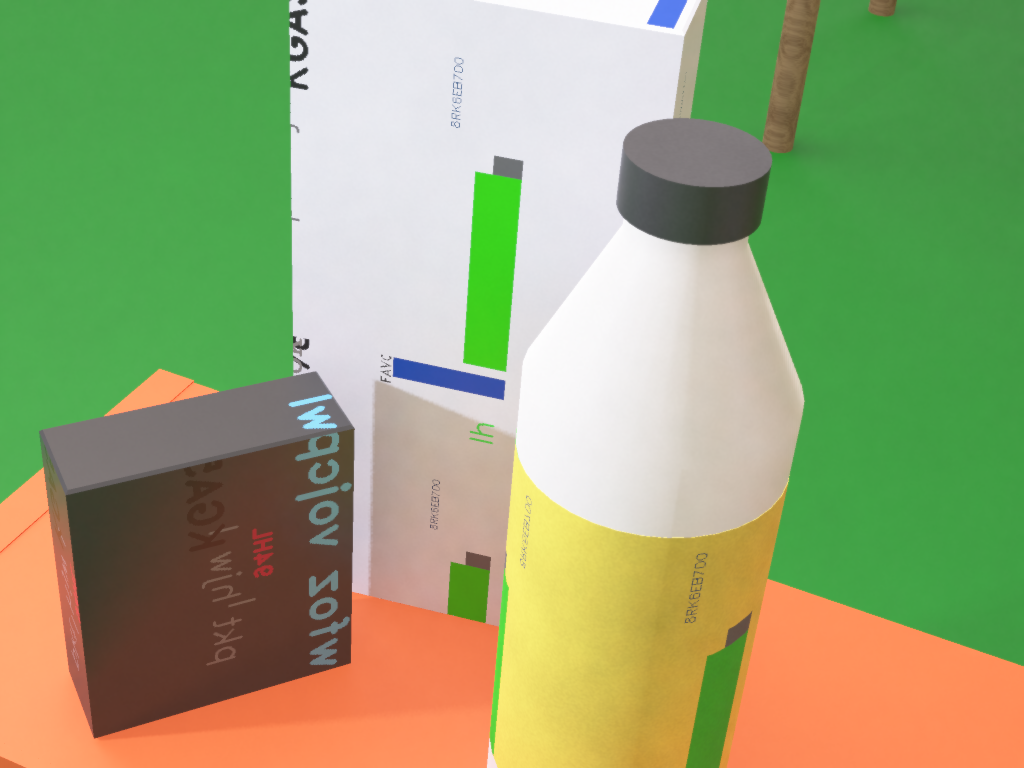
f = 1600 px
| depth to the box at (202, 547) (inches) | 16.0 |
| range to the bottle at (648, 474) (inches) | 13.0 |
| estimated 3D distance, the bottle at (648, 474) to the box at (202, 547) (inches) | 5.2 |
